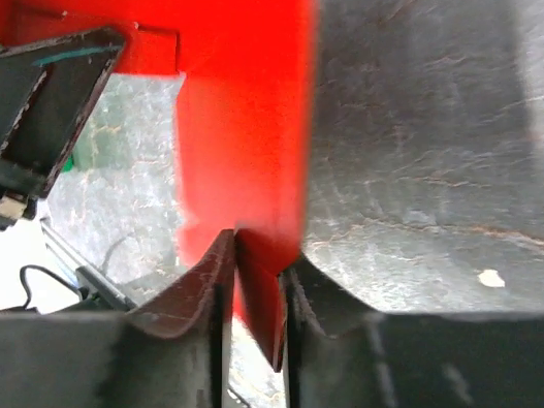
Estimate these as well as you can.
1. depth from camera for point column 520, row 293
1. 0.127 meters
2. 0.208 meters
1
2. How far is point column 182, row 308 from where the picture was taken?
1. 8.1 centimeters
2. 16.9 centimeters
1
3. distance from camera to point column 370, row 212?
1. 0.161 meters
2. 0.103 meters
1
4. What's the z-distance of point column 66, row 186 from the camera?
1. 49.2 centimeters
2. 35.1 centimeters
1
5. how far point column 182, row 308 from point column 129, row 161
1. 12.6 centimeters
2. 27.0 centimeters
2
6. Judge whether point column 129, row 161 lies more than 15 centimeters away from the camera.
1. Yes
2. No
1
